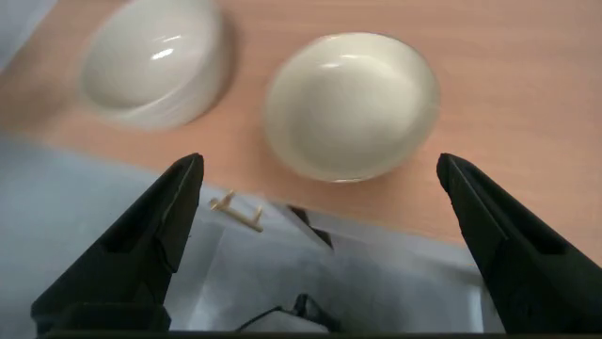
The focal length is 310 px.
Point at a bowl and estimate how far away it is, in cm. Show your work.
Location: (352, 107)
Edges: (264, 107), (437, 107)
Size in pixels = 437 - 264 = 173 px
Physical size ≈ 14.6 cm
Depth = focal length × physical size / size in pixels = 310 × 14.6 / 173 = 26.2 cm
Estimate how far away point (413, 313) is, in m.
0.83
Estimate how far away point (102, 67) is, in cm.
32.2
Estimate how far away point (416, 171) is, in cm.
24.0
